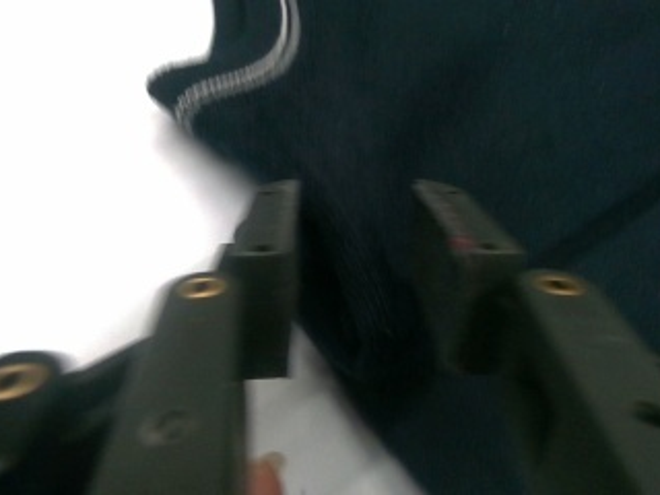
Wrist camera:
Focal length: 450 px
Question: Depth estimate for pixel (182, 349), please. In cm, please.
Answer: About 6.3 cm

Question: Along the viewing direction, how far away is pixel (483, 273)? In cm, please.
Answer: About 8.3 cm

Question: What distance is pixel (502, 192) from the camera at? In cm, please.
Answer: About 17.3 cm

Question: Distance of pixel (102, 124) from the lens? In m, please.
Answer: About 0.162 m

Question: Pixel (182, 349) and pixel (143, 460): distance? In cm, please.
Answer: About 1.8 cm

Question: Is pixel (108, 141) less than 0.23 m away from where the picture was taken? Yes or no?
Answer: Yes

